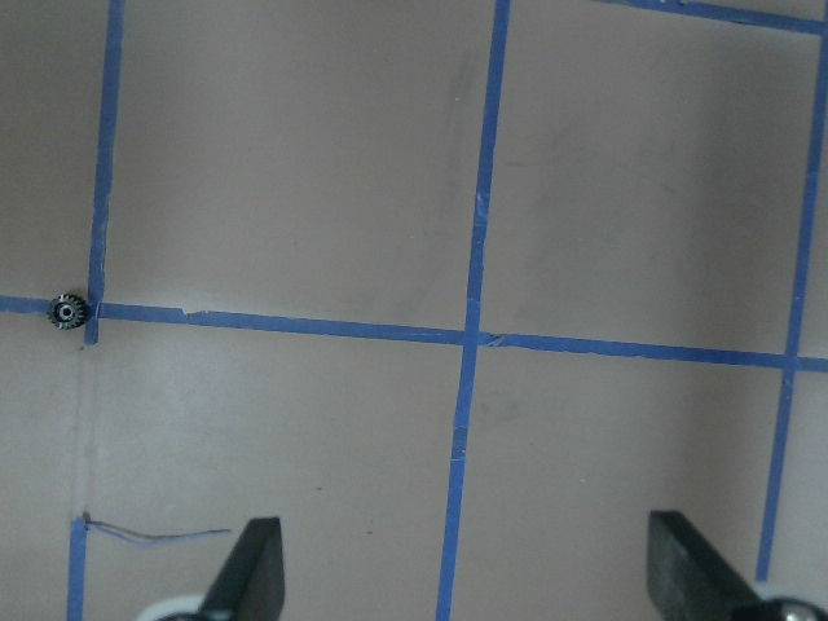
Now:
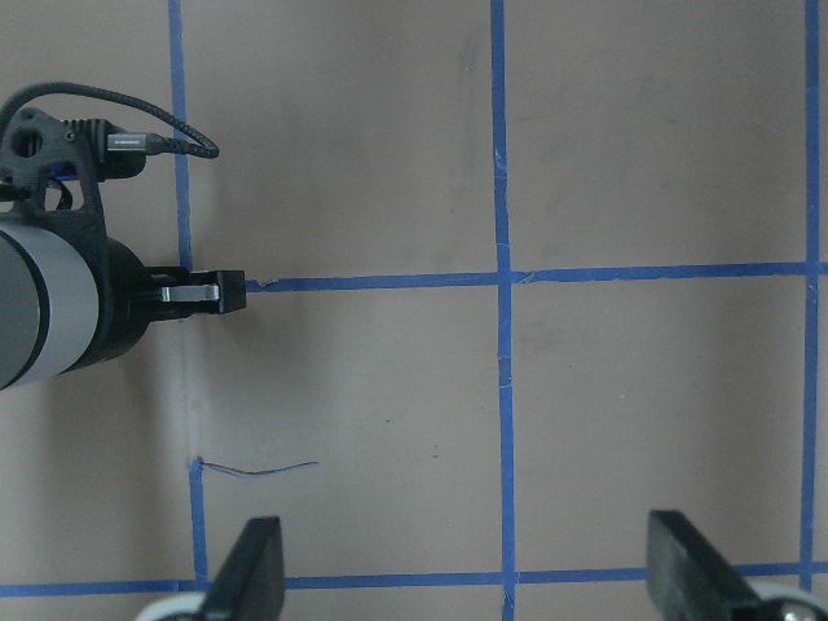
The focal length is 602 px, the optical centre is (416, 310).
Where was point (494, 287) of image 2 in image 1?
[459, 348]
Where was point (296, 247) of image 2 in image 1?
[235, 276]
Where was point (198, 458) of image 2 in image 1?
[84, 515]
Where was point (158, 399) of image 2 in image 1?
[41, 439]
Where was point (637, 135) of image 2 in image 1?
[631, 199]
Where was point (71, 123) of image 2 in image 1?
moved
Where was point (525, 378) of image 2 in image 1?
[481, 452]
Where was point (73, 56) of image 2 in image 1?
out of view
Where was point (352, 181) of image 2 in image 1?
[310, 208]
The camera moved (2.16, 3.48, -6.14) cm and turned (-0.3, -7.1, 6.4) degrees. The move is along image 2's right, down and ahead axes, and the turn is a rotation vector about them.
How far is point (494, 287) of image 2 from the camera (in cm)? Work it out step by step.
In image 1: (459, 348)
Lens distortion: small
Corrected for the turn = (459, 348) rotated by (0.3, 7.1, -6.4) degrees = (539, 336)
Disparity in y = 336 − 287 = 49 px
Pixels from centre = 336 − 310 = 26 px
Depth = (focal length × move down − pixels from centre × move ahead) ÷ disparity = (602 × 3.48 − 26 × (-6.14)) ÷ 49 = (2094.96 − (-159.64)) ÷ 49 = 2254.6 ÷ 49 = 46.0 cm
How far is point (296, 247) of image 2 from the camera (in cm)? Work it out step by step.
In image 1: (235, 276)
Lens distortion: small
Corrected for the turn = (235, 276) rotated by (0.3, 7.1, -6.4) degrees = (311, 290)
Disparity in y = 290 − 247 = 43 px
Pixels from centre = 290 − 310 = -20 px
Depth = (focal length × move down − pixels from centre × move ahead) ÷ disparity = (602 × 3.48 − (-20) × (-6.14)) ÷ 43 = (2094.96 − 122.8) ÷ 43 = 1972.16 ÷ 43 = 45.9 cm
